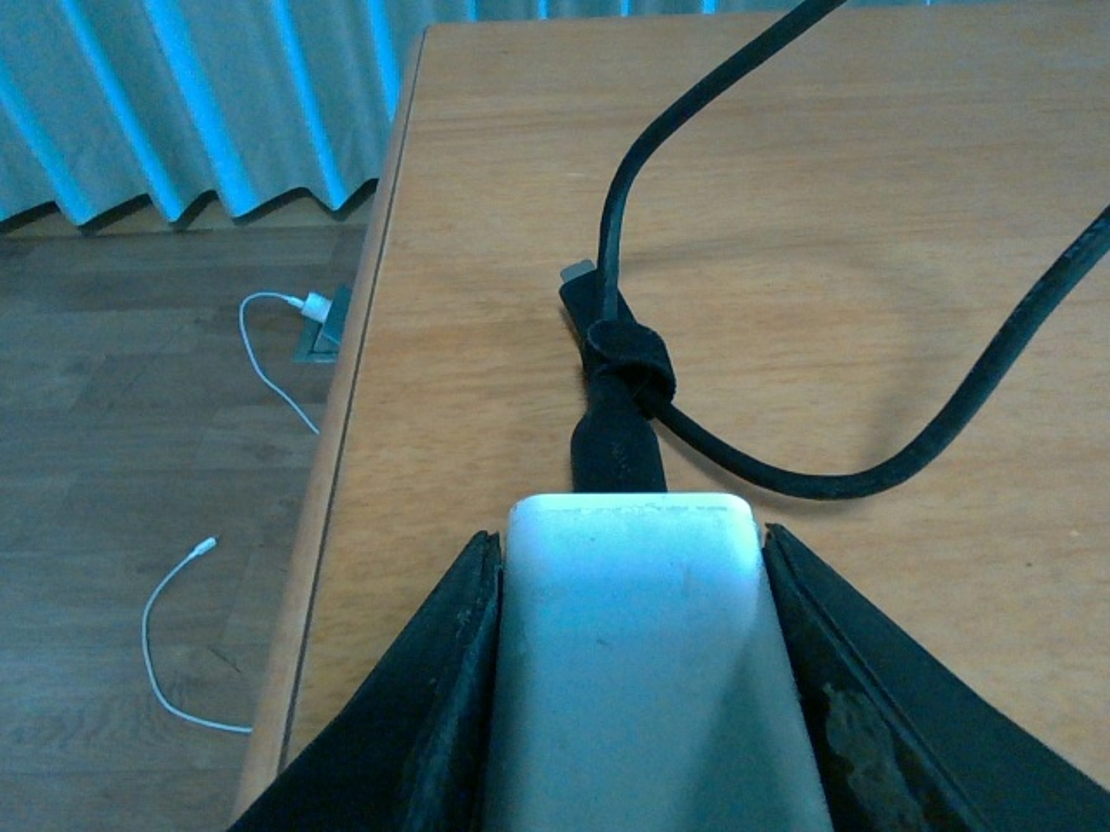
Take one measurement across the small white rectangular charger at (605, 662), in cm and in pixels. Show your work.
True size ≈ 3.4 cm
Edge pixels: (498, 662), (788, 662)
Size in the image = 788 - 498 = 290 px
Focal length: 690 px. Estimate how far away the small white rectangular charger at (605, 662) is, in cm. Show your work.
Distance from the camera = focal length * true size / size in the image = 690 * 3.4 / 290 = 8.1 cm
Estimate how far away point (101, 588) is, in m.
0.726
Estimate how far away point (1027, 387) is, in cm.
15.2
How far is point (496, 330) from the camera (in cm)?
17.1
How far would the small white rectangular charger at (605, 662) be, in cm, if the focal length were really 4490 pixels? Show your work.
Distance from the camera = focal length * true size / size in the image = 4490 * 3.4 / 290 = 52.6 cm
